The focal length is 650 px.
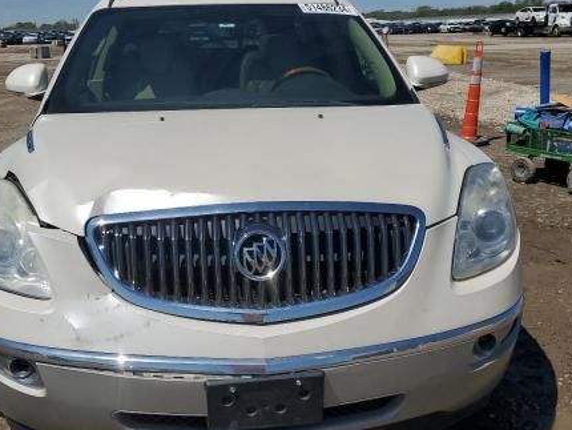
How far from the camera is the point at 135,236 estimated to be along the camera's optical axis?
1949mm

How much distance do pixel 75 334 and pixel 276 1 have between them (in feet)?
7.73

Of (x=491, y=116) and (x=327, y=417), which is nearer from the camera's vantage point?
(x=327, y=417)

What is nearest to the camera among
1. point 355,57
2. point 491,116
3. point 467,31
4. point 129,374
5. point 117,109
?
point 129,374

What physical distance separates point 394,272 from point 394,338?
0.67 ft

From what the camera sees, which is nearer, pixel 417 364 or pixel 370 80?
pixel 417 364

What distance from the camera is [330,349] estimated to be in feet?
6.31

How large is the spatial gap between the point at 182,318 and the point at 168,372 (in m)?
0.16

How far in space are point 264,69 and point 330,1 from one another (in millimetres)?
735

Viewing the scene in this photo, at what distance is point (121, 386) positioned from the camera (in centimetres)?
187

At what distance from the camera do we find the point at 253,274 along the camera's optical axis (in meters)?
1.94

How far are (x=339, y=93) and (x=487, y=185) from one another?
994mm

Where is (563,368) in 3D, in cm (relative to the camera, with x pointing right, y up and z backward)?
(131, -73, -320)

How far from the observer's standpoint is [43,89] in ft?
11.2

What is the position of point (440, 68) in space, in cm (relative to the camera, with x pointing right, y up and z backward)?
(86, 81, -366)

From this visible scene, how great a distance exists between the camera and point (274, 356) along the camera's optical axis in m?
1.88

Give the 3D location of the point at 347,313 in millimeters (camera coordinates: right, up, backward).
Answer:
(184, -295, -1970)

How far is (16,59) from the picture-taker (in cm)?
3338

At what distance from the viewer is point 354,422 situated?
6.65 ft

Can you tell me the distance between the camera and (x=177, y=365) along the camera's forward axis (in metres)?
1.85

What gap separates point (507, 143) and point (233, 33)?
4.36m

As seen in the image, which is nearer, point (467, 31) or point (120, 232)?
point (120, 232)

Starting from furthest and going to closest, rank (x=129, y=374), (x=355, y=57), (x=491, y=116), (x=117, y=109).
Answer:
1. (x=491, y=116)
2. (x=355, y=57)
3. (x=117, y=109)
4. (x=129, y=374)
